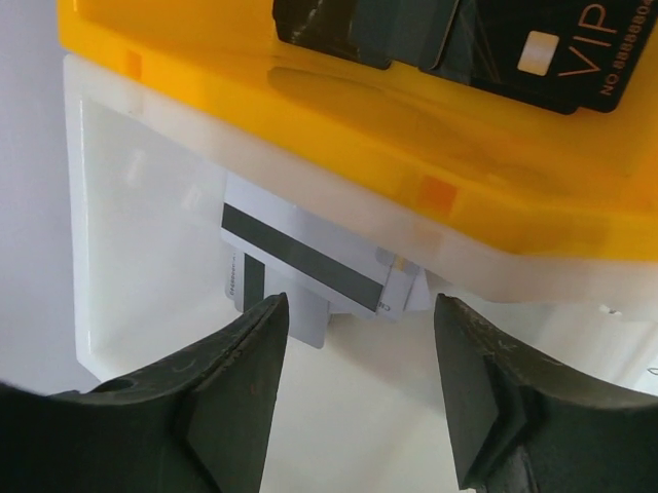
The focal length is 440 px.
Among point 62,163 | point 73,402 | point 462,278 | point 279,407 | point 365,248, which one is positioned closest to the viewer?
point 73,402

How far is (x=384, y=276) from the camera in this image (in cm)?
17.1

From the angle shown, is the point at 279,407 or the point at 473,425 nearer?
the point at 473,425

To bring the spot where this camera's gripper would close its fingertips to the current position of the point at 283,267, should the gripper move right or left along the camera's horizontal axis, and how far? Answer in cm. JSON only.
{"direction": "left", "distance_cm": 3.2}

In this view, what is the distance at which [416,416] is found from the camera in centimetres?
19.7

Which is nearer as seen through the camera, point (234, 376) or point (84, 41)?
point (234, 376)

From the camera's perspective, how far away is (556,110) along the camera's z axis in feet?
0.417

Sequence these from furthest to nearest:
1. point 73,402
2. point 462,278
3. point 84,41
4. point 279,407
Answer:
point 279,407 → point 84,41 → point 462,278 → point 73,402

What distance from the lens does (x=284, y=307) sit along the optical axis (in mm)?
137

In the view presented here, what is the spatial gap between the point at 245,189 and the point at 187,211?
26 mm

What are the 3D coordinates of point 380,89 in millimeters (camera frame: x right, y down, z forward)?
(20, -58, 162)

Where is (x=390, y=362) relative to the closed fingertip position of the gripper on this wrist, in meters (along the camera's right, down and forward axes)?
(0.016, 0.032, 0.049)

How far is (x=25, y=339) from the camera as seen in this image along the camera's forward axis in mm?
299

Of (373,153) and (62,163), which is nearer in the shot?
(373,153)

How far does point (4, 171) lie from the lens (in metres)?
0.280

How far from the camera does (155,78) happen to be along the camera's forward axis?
0.395 ft

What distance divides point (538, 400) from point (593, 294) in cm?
4.0

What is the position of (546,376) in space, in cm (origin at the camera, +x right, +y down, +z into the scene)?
(3.9, 2.3, 7.6)

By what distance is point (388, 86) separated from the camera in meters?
0.162

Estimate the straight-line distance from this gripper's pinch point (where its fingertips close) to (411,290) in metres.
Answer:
0.028

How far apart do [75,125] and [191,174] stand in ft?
0.155

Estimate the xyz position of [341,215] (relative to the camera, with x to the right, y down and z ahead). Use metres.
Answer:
(0.003, -0.007, 0.098)

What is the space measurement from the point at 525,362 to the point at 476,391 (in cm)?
1.3

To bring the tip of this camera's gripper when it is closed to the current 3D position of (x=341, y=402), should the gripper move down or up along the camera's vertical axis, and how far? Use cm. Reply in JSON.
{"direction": "down", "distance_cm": 5.8}

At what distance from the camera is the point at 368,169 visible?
91 mm

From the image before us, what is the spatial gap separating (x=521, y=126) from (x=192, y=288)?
162 millimetres

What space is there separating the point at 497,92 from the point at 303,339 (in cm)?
13.4
